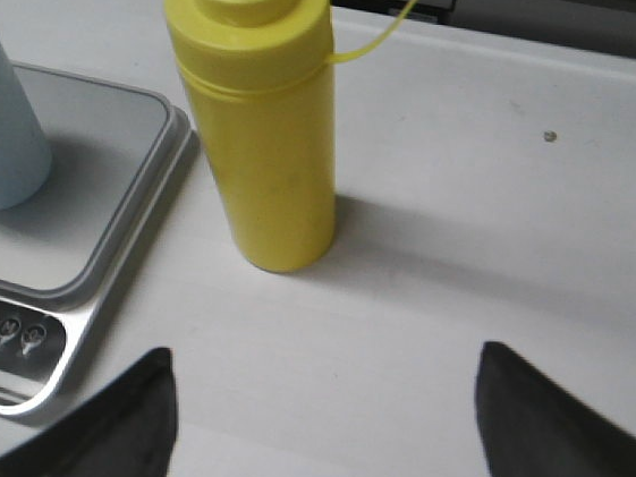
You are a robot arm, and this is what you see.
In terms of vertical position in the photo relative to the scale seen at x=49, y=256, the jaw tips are further down.
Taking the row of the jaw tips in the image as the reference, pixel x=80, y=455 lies below it.
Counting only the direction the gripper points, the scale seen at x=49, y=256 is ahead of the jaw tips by 17 cm.
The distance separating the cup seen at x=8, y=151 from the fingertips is 24 cm.
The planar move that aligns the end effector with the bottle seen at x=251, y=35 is 3 cm to the left and 7 cm up.
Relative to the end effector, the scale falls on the left.
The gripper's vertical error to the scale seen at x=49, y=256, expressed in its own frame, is 4 cm down.
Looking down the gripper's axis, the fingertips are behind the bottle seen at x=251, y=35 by 10 cm.
